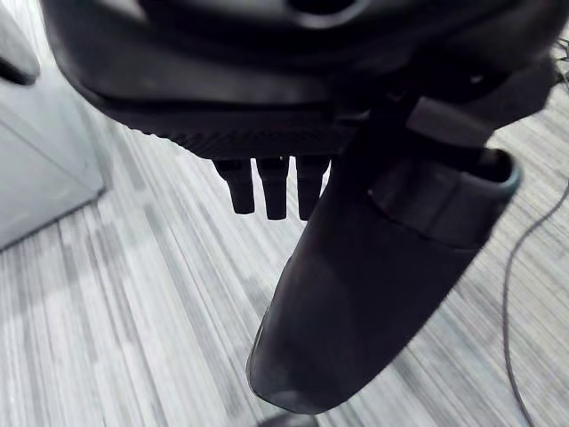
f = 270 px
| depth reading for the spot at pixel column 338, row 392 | 3.6 in |
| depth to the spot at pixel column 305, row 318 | 3.0 in |
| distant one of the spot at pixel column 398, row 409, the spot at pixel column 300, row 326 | The spot at pixel column 398, row 409 |
